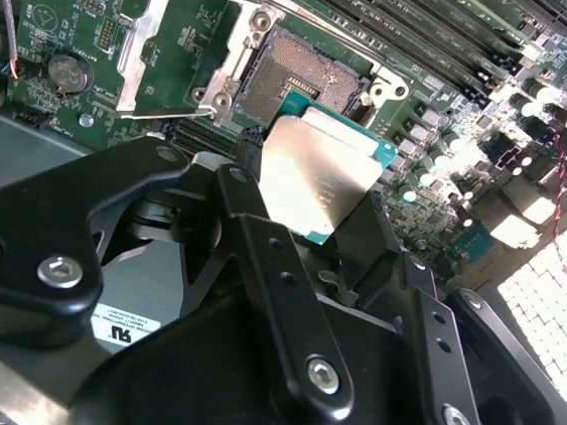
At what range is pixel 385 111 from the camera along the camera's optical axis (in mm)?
224

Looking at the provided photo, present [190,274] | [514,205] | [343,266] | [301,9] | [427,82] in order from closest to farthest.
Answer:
[190,274]
[343,266]
[301,9]
[427,82]
[514,205]

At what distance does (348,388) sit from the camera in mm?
64

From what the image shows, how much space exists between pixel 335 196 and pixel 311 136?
2.7 cm

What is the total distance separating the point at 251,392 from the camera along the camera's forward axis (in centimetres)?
6.2

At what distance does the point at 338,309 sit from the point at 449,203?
19.6 cm

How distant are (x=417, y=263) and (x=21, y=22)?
8.71 inches

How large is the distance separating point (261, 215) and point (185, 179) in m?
0.03

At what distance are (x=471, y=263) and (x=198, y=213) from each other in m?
0.23

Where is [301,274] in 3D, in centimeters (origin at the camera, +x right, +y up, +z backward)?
(0.4, -1.3, -8.3)

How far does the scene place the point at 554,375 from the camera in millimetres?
199

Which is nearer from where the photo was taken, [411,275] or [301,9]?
[411,275]

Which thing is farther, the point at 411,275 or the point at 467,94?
the point at 467,94

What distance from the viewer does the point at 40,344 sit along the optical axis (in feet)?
0.20

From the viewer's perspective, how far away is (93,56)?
0.680 feet

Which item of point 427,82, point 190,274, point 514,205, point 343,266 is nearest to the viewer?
point 190,274

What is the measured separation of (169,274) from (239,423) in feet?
0.50

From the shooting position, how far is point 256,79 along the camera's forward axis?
21.0 centimetres

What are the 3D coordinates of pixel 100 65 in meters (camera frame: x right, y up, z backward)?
(-0.099, 0.079, -0.210)

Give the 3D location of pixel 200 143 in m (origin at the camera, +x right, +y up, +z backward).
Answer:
(-0.049, 0.041, -0.234)

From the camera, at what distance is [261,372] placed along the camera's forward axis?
6.6cm

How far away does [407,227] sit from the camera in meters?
0.27

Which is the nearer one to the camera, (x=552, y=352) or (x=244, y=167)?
(x=244, y=167)
